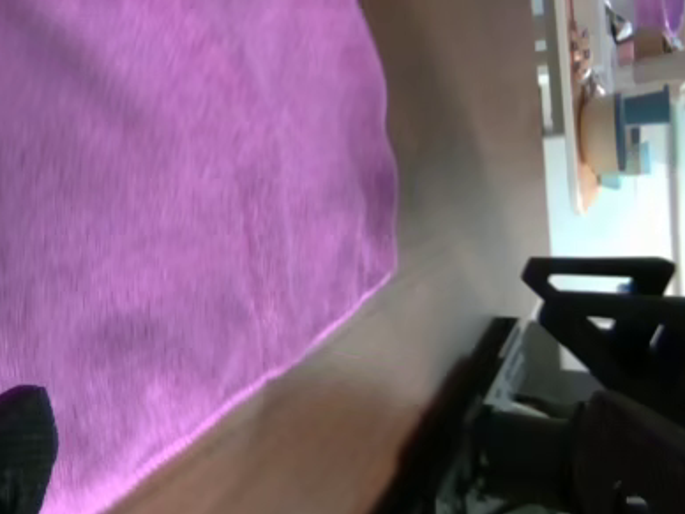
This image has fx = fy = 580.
The vertical component of the purple cloth at x=71, y=166's offset from the gripper axis, in the wrist image, is 1.2 centimetres up.
Looking down the gripper's axis, the fingertips are behind the purple cloth at x=71, y=166 by 8.3 centimetres.
The lateral shift required before the jaws line up with the purple cloth at x=71, y=166 is 6.8 centimetres to the left.
